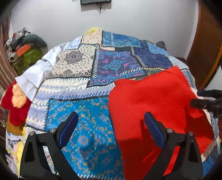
The patchwork bedspread @ column 86, row 113 is how far from the camera? Answer in centimetres. A rough figure will do. Spell it out.

twenty-four centimetres

The folded red garment @ column 152, row 105 is how far from the camera? Answer in centimetres. A rough figure will do. Spell it out.

fourteen centimetres

The surface at column 95, row 161 is how far from the camera? Answer in centimetres. A rough figure will do. Spell it out.

seventeen centimetres

The surface at column 122, row 130 is how far from the camera? Answer in centimetres. A rough figure will do. Spell it out.

fourteen centimetres

